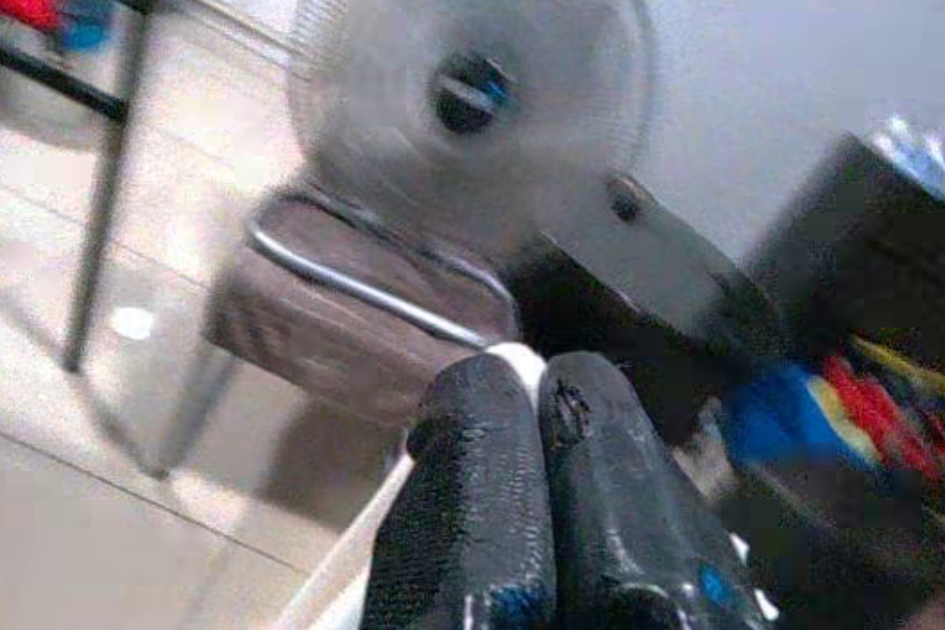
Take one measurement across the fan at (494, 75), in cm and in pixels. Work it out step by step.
Actual span ≈ 47.7 cm
Edges: (293, 67), (652, 83)
Apparent span = √((652 - 293)² + (83 - 67)²) = 359 px
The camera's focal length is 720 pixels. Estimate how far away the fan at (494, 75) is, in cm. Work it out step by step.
Distance = focal length · actual span / apparent span = 720 · 47.7 / 359 = 95.7 cm
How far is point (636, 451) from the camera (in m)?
0.070
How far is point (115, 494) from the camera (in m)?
1.107
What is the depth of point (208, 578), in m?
1.080
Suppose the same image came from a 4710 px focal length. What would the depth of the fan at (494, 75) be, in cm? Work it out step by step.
Distance = focal length · actual span / apparent span = 4710 · 47.7 / 359 = 625.8 cm
